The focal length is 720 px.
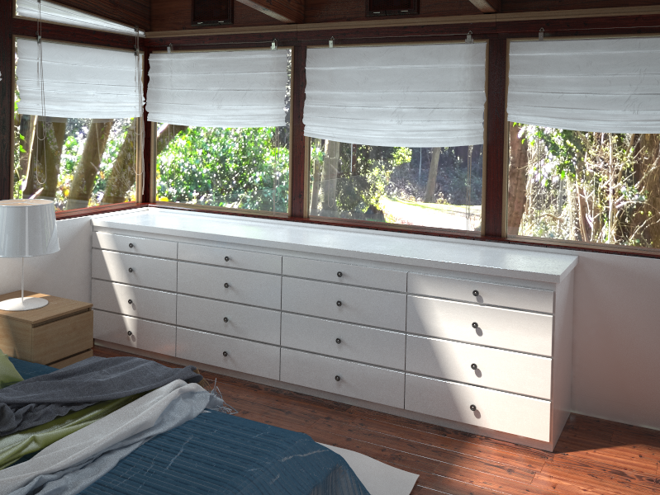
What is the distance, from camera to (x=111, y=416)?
3111 mm

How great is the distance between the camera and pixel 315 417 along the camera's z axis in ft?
13.4

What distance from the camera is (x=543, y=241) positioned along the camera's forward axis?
14.1 feet

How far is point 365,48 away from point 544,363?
2.17 metres

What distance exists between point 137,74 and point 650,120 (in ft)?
11.7

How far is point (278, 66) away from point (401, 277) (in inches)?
70.7

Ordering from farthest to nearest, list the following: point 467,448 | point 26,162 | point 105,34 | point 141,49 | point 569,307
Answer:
point 141,49 > point 105,34 > point 26,162 > point 569,307 > point 467,448

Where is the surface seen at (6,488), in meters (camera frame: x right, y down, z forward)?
(-1.07, 0.79, 2.49)

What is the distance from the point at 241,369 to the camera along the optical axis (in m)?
4.54

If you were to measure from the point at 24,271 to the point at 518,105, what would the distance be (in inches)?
125

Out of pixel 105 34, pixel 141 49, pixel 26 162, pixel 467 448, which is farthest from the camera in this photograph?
pixel 141 49

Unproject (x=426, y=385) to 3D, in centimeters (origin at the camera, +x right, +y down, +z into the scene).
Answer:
(51, 71, 400)

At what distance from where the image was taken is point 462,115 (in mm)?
4289

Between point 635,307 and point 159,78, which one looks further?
point 159,78

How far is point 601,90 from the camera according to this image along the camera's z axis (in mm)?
3940

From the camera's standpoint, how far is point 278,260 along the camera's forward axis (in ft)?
14.1

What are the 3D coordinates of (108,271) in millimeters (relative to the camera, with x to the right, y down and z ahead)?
(-1509, 158, 4945)

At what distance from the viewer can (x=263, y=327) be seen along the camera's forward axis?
443cm

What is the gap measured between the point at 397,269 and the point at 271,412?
1047mm

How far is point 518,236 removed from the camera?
437 cm

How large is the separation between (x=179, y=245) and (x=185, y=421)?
5.36 ft

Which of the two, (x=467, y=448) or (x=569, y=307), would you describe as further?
(x=569, y=307)

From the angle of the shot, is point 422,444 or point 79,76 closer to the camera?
point 422,444
